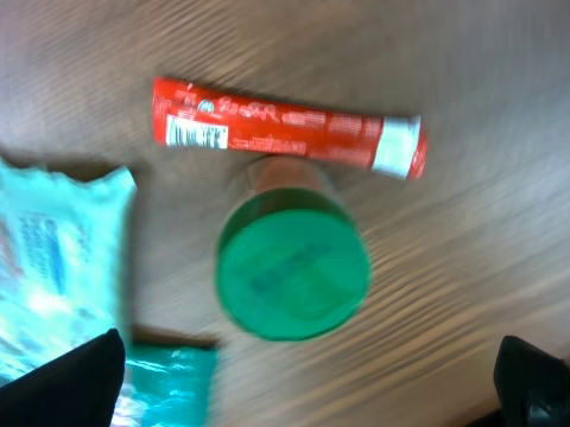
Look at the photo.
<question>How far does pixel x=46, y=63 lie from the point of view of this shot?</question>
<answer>20 centimetres.</answer>
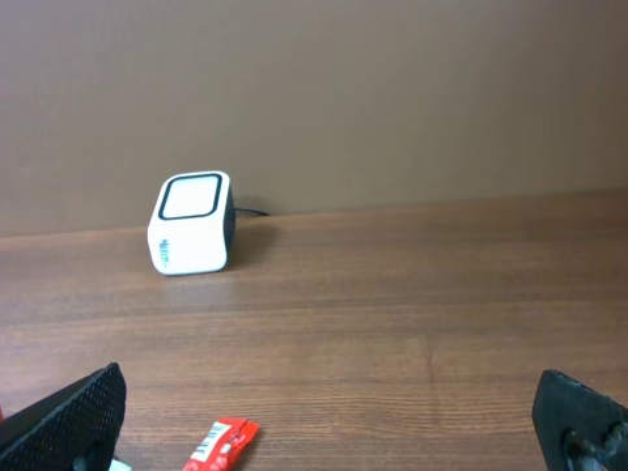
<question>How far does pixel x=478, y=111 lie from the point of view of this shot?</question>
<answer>56 centimetres.</answer>
